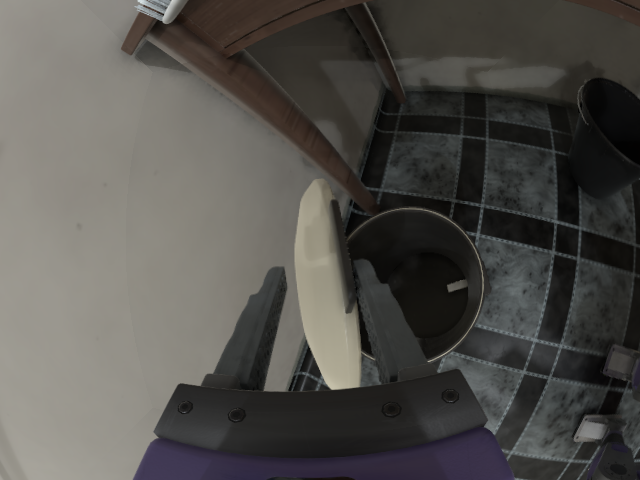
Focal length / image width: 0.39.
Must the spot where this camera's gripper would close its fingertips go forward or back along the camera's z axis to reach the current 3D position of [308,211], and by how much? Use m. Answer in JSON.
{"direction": "forward", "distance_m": 0.040}

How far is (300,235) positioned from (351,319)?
0.094 meters

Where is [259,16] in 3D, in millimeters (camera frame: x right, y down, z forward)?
(-61, -224, 171)

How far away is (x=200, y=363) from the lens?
42.1 centimetres

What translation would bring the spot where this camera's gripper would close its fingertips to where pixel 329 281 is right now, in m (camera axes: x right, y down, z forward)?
(0.007, 0.005, 0.000)

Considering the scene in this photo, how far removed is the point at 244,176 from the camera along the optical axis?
0.438m

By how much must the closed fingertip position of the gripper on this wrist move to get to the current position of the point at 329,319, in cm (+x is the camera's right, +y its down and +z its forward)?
(0.7, 3.2, -0.1)

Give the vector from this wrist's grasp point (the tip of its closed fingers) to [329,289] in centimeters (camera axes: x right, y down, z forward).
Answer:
(0.7, 1.0, -0.1)

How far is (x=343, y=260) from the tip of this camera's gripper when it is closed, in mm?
29

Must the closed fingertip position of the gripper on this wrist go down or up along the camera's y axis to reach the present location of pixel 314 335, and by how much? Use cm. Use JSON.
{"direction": "down", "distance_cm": 5.5}

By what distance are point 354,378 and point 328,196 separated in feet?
0.477

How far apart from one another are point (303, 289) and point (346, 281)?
0.077m

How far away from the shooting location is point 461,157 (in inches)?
26.21

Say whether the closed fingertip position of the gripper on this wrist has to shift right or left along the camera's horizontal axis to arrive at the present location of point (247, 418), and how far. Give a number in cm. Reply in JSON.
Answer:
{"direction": "left", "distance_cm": 1.7}

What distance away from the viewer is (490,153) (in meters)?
0.615

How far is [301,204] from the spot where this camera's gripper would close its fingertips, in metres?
0.095

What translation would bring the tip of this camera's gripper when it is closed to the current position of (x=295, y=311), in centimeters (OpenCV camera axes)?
(-6.7, 17.3, 49.1)

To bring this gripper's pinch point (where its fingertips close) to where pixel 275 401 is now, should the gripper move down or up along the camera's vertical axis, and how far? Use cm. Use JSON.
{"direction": "down", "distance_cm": 1.7}

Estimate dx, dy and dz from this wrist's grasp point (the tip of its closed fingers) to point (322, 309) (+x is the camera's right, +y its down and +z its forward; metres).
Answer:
(0.002, 0.026, 0.004)

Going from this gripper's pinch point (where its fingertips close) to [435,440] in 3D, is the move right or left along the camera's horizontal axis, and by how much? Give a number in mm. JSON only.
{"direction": "right", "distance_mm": 25}
